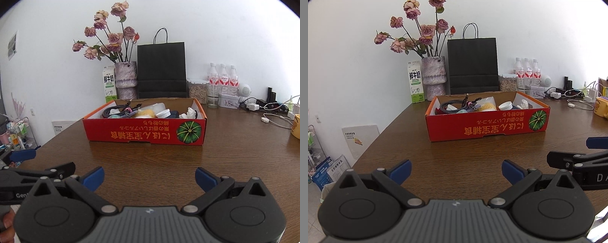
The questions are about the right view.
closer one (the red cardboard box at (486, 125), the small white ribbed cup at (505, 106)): red cardboard box
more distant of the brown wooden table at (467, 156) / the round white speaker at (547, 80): round white speaker
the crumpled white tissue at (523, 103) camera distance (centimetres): 42.7
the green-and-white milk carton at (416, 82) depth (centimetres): 73.5
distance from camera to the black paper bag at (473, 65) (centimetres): 68.8
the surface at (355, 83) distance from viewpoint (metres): 0.817
